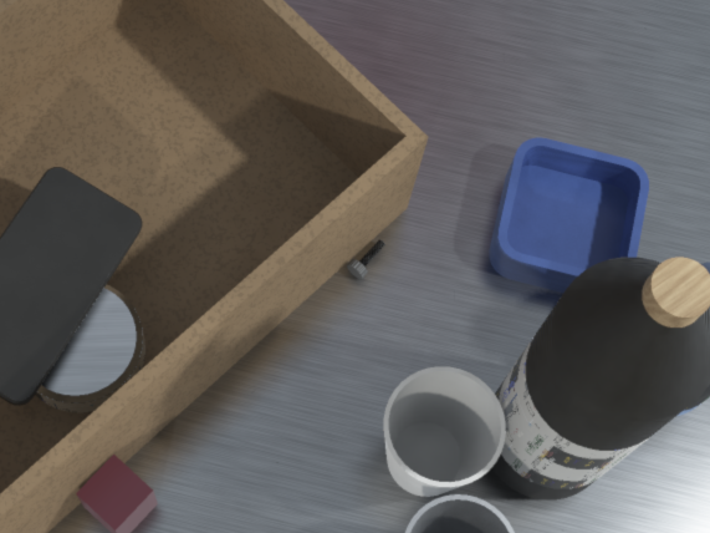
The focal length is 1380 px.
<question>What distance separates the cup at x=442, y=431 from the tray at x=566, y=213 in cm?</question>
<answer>18.7 cm</answer>
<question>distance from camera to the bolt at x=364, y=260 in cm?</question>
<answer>96.3 cm</answer>
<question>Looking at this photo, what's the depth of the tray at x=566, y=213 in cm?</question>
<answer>99.4 cm</answer>
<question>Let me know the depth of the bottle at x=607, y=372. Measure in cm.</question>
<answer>69.4 cm</answer>
